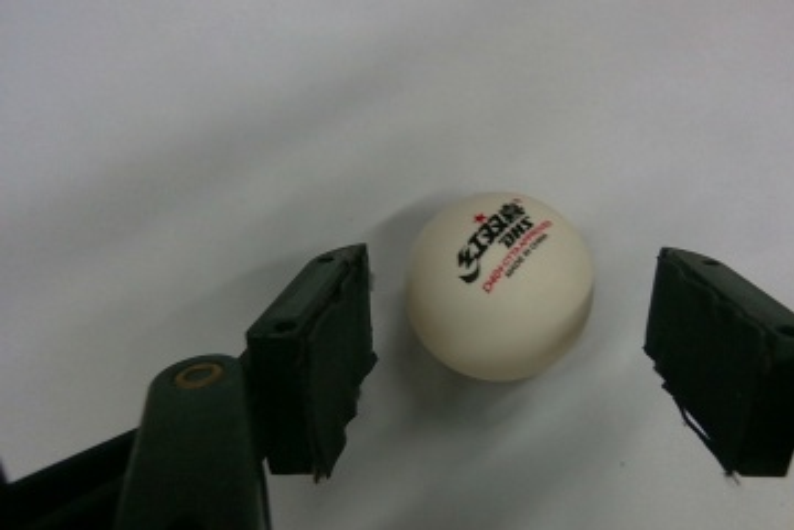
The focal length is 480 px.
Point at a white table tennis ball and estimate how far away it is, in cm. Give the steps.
Location: (501, 270)
Edges: (484, 379), (515, 194)
Span in the image = sqrt((515 - 484)^2 + (379 - 194)^2) = 188 px
Actual span: about 3.6 cm
Distance from the camera = focal length * actual span / span in the image = 480 * 3.6 / 188 = 9.2 cm
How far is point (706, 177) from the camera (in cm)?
13.2
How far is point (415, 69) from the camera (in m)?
0.128
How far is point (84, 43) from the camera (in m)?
0.120
